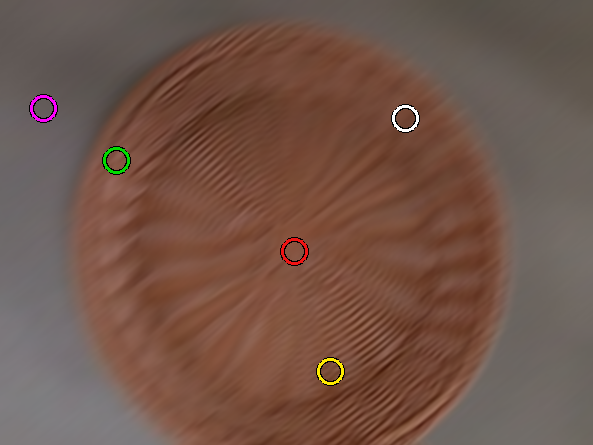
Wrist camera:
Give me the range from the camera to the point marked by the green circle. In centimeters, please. 50.3 cm
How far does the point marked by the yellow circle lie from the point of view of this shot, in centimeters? 56.2 cm
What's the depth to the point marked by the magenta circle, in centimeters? 54.0 cm
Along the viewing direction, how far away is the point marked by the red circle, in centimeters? 56.1 cm
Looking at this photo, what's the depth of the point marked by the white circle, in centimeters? 57.8 cm
